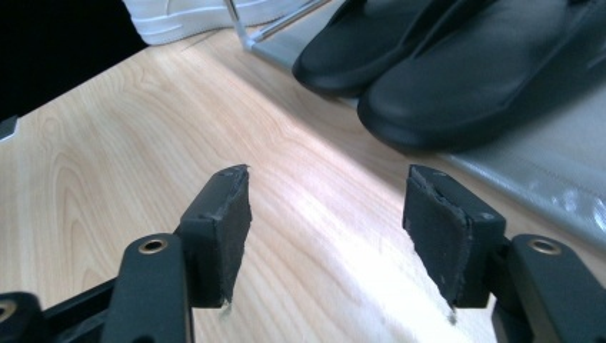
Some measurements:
Along the camera's viewing axis, the surface at (175, 132) is 30.5 centimeters out.
A string stretched from the surface at (413, 46) to the surface at (430, 69) would measure 3.3 centimeters.
The distance of the surface at (97, 239) from the surface at (175, 132) is about 11.7 centimeters.
From the lens, the surface at (413, 46) is about 23.9 centimeters away.
Out of the surface at (97, 239) and the surface at (227, 207), closest to the camera is the surface at (227, 207).
In this image, the depth of the surface at (315, 247) is roughly 19.3 centimeters.
From the viewpoint of this photo, the surface at (320, 107) is 27.6 centimeters away.
The surface at (430, 69) sits 21.7 centimeters from the camera.
